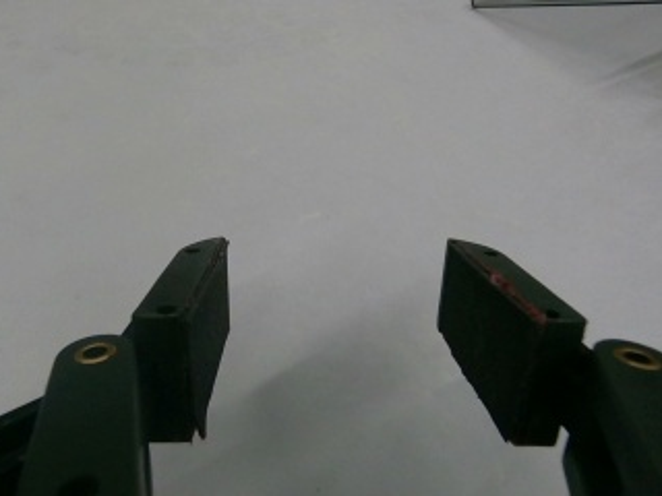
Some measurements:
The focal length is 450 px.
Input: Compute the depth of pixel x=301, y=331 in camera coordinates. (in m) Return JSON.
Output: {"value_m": 0.133}
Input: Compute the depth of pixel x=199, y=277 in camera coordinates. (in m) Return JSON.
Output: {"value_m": 0.079}
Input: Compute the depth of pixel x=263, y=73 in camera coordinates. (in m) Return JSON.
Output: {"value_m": 0.228}
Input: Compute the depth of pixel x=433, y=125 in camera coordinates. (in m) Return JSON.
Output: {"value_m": 0.203}
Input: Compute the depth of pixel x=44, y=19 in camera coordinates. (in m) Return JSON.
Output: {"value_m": 0.264}
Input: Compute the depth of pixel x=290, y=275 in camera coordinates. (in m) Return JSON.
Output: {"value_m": 0.146}
